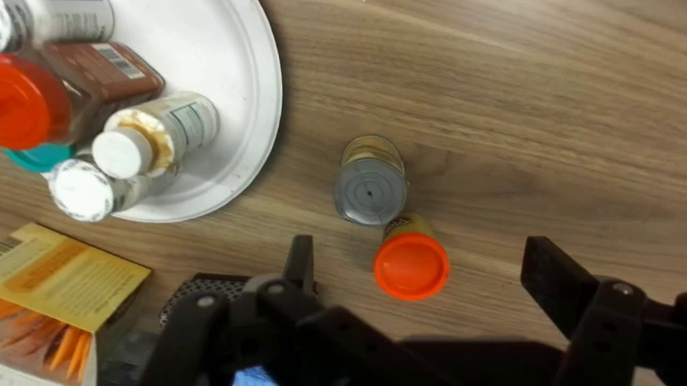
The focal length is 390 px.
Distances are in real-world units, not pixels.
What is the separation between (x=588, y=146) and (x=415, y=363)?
0.268 m

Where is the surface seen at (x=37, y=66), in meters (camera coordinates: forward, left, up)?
(0.196, 0.153, 0.064)

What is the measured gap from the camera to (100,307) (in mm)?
298

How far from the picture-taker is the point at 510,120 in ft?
0.915

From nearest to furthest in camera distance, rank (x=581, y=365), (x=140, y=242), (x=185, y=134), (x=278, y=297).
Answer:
(x=581, y=365), (x=278, y=297), (x=185, y=134), (x=140, y=242)

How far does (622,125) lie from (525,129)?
65 millimetres

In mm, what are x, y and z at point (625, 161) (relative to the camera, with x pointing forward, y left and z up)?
(284, -201, 24)

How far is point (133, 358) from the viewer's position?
373 mm

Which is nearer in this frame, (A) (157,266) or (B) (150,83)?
(B) (150,83)

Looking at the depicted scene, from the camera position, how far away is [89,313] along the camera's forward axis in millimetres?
290

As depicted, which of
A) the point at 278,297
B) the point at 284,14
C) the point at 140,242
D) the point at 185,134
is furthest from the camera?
the point at 140,242

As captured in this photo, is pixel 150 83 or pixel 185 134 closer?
pixel 185 134

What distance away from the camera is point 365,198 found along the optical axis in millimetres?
242

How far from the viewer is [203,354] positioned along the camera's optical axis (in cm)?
8.8

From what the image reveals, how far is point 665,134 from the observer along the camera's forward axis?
274 mm

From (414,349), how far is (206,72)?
0.254m

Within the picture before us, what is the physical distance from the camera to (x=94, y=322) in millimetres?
286

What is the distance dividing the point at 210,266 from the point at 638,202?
0.347m

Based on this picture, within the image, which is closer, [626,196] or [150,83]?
[150,83]

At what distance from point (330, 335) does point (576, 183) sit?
27.2 centimetres

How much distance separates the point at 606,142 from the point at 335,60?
0.657 ft

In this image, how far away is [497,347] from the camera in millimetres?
94

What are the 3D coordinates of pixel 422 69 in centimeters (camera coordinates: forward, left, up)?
(27.0, -5.3, 8.6)
